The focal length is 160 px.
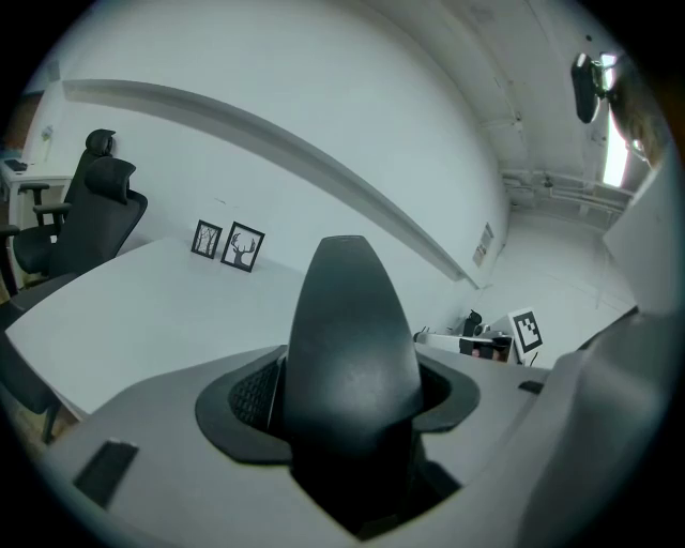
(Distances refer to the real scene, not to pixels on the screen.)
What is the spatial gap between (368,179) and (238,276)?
86.0cm

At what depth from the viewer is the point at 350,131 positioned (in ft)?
2.403

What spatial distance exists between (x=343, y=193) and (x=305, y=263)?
0.527 metres

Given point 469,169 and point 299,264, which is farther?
point 469,169

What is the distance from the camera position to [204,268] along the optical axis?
51.9cm

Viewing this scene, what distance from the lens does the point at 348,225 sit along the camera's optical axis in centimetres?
107.7

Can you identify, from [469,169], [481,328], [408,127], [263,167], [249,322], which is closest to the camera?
[481,328]

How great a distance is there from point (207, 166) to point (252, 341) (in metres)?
0.962

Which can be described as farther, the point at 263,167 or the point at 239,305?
the point at 263,167

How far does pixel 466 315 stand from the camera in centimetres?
216.9

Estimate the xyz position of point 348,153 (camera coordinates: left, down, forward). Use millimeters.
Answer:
(-35, -657, 774)

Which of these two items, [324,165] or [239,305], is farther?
[324,165]

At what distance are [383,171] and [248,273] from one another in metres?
0.953

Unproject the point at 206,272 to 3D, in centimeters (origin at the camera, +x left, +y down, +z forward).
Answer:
(50.9, 0.1, 49.9)

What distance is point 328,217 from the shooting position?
100.9cm

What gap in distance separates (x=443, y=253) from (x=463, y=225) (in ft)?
1.209

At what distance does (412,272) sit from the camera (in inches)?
58.01

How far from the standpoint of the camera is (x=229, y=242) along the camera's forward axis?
617mm

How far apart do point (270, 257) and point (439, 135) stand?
5.222 feet

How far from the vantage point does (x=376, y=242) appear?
120.6 centimetres

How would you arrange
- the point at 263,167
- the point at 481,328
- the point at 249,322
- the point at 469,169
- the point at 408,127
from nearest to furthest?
the point at 481,328 < the point at 249,322 < the point at 263,167 < the point at 408,127 < the point at 469,169

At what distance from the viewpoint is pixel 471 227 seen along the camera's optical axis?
56.21 inches

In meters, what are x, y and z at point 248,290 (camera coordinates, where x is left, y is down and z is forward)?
(0.355, 0.070, 0.563)
